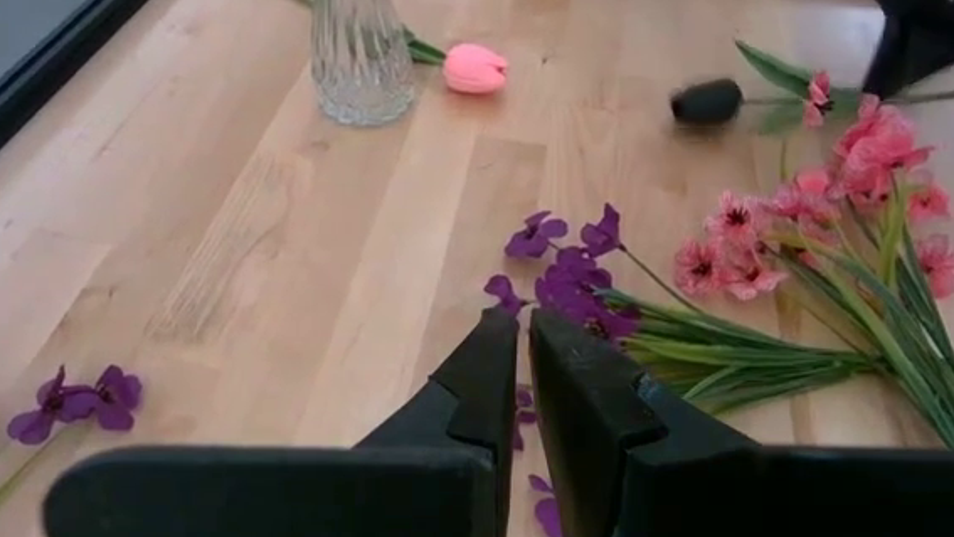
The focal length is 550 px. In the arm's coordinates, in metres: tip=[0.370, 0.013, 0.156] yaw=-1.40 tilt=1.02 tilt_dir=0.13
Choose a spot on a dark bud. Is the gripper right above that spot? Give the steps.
Dark bud: at (705, 100)
Where the gripper would land: (474, 523)
Gap right in the image: about 0.152 m
Gap up in the image: about 0.248 m
Image right, in the arm's axes = (cos(yaw), sin(yaw)) = (cos(-1.40), sin(-1.40)) = (0.170, -0.985)
Image up, in the arm's axes = (-sin(yaw), cos(yaw)) = (0.985, 0.170)
Move = gap right * image right + gap up * image up = 0.152 * (0.170, -0.985) + 0.248 * (0.985, 0.170) = (0.270, -0.108) m
New position = tip + move = (0.370, 0.013) + (0.270, -0.108) = (0.640, -0.095) m
Length of the move = sqrt(0.270^2 + (-0.108)^2) = 0.291 m
Lined up (within 0.02 m)? 0.291 >= 0.02, so no
